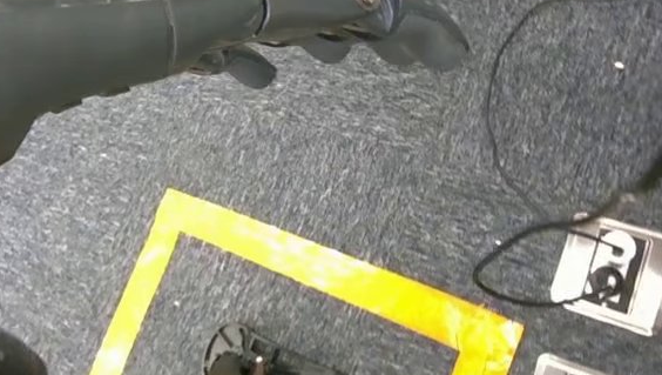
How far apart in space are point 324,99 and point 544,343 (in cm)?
45.7

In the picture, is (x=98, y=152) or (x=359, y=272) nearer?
(x=359, y=272)

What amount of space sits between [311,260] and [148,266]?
29.9 centimetres

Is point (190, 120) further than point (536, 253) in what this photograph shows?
Yes

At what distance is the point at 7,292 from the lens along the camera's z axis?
95.7 centimetres

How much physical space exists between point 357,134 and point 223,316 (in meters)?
0.339

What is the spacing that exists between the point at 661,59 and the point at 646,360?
359 mm

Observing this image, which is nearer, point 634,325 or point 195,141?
point 634,325

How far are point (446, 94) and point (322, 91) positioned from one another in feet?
0.638

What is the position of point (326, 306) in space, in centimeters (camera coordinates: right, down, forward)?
(-0.6, 16.5, 70.1)

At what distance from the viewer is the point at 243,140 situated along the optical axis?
2.713ft

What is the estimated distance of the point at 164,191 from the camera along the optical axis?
2.843 ft

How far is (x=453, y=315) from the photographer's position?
2.084 feet

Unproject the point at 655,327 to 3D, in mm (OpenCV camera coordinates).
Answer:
(359, 155, 551)

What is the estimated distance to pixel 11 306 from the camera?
94.4cm

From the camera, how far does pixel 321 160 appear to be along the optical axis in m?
0.762

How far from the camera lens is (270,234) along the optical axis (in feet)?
2.508

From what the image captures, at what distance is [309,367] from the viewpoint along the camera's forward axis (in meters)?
0.672

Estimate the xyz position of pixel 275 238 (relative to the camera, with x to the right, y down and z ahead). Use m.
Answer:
(-0.083, 0.076, 0.759)

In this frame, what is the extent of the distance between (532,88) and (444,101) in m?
0.116

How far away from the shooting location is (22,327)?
91.8 centimetres
